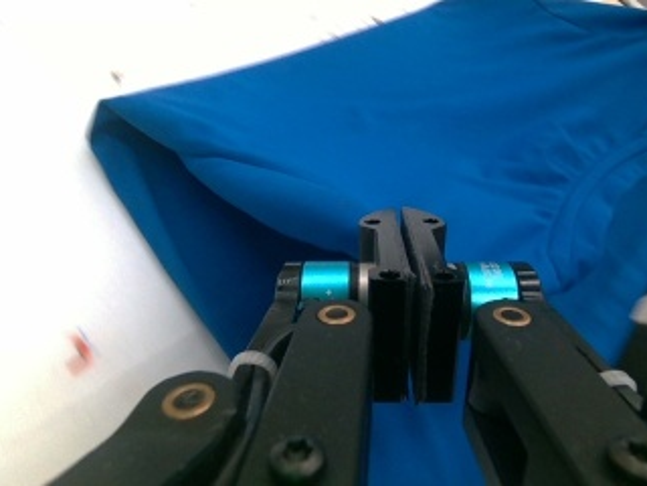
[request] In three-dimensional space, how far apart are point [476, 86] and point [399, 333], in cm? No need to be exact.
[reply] Roughly 25cm in a straight line.
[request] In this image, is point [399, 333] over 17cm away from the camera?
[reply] no
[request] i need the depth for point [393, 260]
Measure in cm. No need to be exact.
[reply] Depth: 9cm.
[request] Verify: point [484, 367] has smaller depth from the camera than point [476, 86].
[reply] yes
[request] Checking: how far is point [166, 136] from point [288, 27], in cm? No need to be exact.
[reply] I'd say 13cm.
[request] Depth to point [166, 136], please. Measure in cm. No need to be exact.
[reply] I'd estimate 19cm.
